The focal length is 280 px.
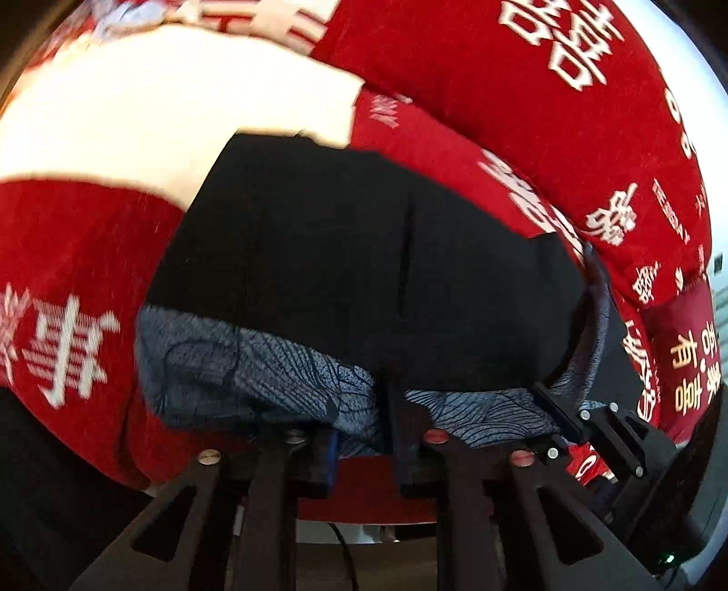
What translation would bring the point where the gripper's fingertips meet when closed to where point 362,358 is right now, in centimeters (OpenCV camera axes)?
(-0.1, -1.2, 0.1)

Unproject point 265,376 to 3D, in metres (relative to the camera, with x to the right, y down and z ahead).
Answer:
(-0.038, 0.025, 0.100)

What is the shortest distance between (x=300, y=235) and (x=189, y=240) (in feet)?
0.19

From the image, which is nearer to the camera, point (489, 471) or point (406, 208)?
point (489, 471)

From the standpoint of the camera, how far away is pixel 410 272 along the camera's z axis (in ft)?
0.53

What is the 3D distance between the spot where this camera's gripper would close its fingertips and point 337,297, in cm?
4.4

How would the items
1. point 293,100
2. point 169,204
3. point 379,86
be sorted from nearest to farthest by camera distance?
point 169,204 → point 293,100 → point 379,86

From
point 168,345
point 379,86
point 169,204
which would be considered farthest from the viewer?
point 379,86

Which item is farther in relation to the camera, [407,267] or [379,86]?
[379,86]

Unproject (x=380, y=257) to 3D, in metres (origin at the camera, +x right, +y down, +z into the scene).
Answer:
(0.008, -0.030, 0.156)

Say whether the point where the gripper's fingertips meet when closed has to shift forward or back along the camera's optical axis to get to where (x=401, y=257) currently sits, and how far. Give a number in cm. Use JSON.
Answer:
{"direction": "forward", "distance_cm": 3.1}

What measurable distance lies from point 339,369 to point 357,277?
51 millimetres

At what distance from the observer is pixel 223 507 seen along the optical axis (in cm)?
5.4

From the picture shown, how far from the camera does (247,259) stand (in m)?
0.13

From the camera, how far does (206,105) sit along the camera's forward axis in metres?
0.19

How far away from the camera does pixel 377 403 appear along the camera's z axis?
117mm

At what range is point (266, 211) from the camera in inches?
5.54

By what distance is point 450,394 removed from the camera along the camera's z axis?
0.15 metres

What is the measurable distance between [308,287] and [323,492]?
0.09m

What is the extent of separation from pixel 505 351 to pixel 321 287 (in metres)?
0.14

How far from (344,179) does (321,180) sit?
1.5 cm

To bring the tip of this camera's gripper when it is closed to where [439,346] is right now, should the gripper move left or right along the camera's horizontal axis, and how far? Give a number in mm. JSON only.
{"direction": "right", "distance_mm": 43}

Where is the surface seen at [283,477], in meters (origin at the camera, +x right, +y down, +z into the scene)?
(-0.021, 0.043, 0.061)

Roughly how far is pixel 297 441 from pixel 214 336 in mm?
56

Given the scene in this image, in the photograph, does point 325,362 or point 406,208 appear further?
point 406,208

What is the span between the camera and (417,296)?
0.525 ft

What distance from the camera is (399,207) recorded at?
0.17 meters
